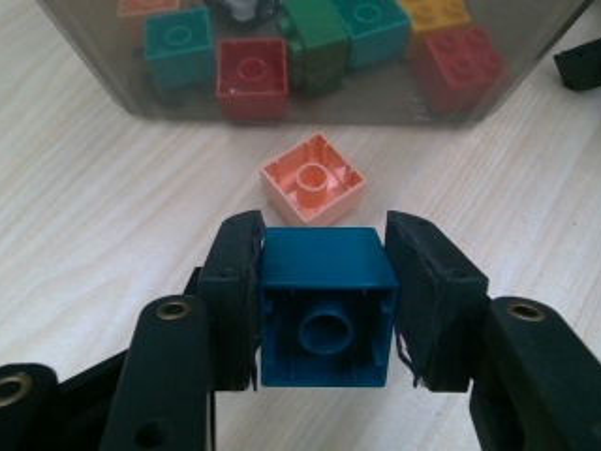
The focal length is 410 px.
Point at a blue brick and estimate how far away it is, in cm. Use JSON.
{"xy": [329, 286], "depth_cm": 9.1}
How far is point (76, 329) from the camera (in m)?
0.167
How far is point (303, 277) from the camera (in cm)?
9.3
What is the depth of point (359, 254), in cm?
10.5
